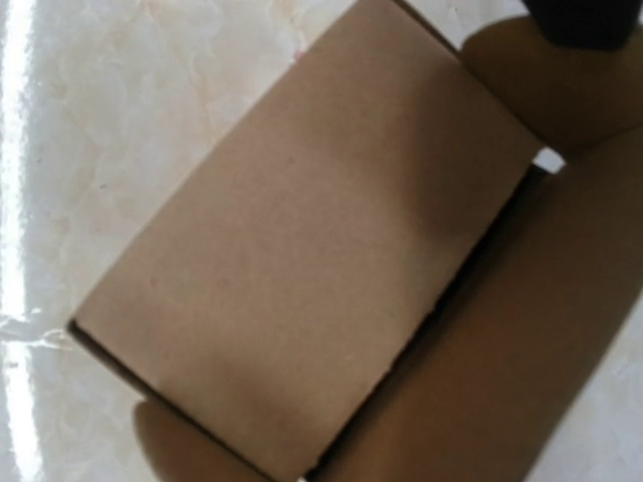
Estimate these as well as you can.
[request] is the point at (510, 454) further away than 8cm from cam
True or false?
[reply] False
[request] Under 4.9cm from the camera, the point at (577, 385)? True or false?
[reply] False
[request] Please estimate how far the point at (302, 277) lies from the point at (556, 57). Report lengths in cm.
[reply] 6.8cm
